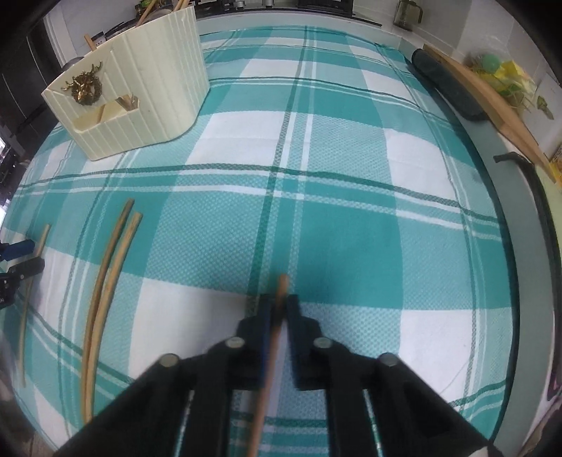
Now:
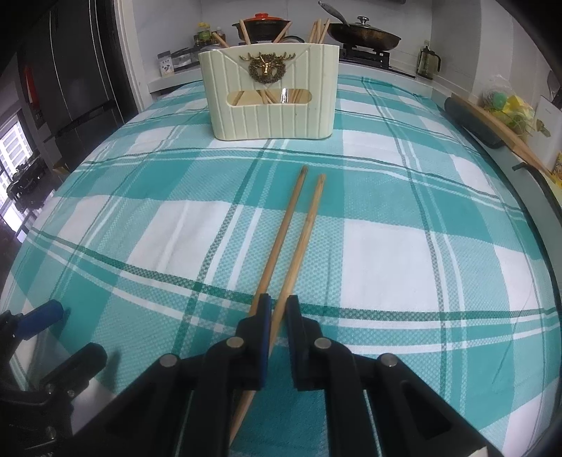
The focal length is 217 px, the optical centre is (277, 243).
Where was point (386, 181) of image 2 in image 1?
[220, 205]
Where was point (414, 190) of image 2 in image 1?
[265, 215]
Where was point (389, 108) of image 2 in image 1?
[319, 62]
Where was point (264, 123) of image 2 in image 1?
[112, 139]
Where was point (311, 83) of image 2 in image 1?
[131, 84]
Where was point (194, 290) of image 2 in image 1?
[60, 339]
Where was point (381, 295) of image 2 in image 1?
hidden
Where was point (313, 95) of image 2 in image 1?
[139, 97]
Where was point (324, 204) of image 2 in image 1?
[131, 255]
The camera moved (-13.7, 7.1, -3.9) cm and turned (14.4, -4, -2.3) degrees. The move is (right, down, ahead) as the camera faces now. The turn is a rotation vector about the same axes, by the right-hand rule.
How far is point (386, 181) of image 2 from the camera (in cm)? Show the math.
In image 1: (220, 205)
Lens distortion: too large to triangulate
Depth ≈ 18.9 cm
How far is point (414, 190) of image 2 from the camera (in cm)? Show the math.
In image 1: (265, 215)
Lens distortion: too large to triangulate
Depth ≈ 18.2 cm
